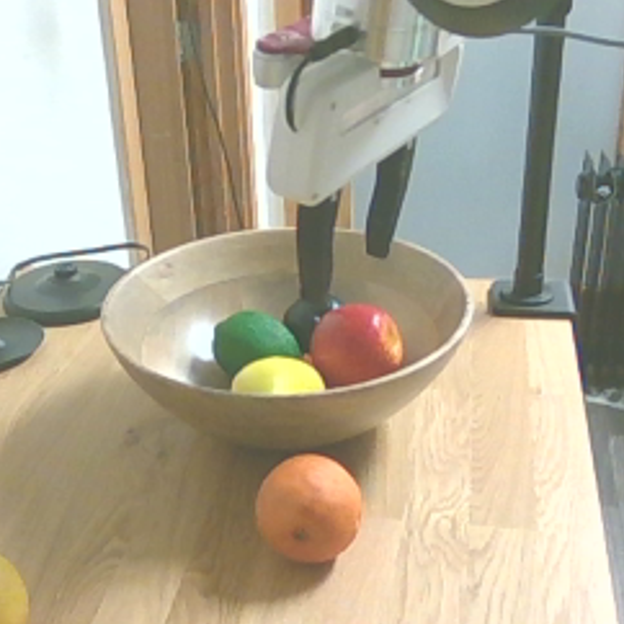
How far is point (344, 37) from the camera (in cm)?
61.3
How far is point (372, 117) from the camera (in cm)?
65.6
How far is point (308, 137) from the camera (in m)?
0.608
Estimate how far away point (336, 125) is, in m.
0.620
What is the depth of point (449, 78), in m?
0.734
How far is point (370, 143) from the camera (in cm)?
66.7
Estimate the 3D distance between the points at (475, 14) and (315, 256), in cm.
24.1
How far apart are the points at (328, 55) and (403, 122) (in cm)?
10.8
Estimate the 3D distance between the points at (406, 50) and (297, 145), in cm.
9.0
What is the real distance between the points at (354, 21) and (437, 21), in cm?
10.6
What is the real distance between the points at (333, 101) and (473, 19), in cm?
12.1
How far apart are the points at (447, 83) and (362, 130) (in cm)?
12.3
